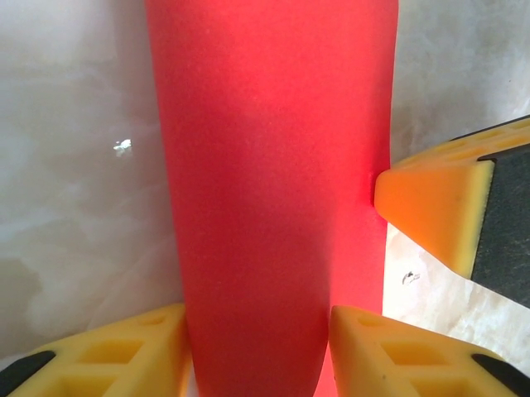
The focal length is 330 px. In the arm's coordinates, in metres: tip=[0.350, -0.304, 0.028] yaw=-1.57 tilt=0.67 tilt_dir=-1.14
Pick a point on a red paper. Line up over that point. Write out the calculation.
Red paper: pixel (275, 88)
Going straight down, the gripper lands at: (262, 320)
Offset right in the image ≈ -0.002 m
Offset up in the image ≈ 0.063 m
Image right, in the arm's axes = (cos(yaw), sin(yaw)) = (cos(-1.57), sin(-1.57)) = (0.001, -1.000)
Image up, in the arm's axes = (-sin(yaw), cos(yaw)) = (1.000, 0.001)
Move = offset right · image right + offset up · image up = -0.002 · (0.001, -1.000) + 0.063 · (1.000, 0.001) = (0.063, 0.002) m
New position = tip + move = (0.350, -0.304) + (0.063, 0.002) = (0.413, -0.302) m
Length of the move = √(0.063² + 0.002²) = 0.063 m
Already lined up (within 0.02 m)? 0.063 ≥ 0.02, so no
